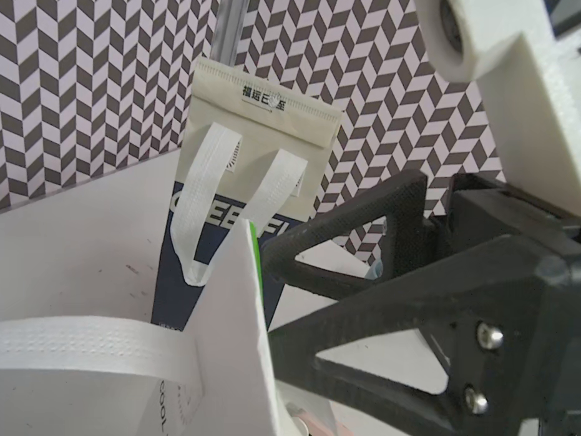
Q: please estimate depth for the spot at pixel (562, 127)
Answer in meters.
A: 0.134 m
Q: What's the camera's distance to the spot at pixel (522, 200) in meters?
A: 0.156 m
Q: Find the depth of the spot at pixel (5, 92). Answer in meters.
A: 0.464 m
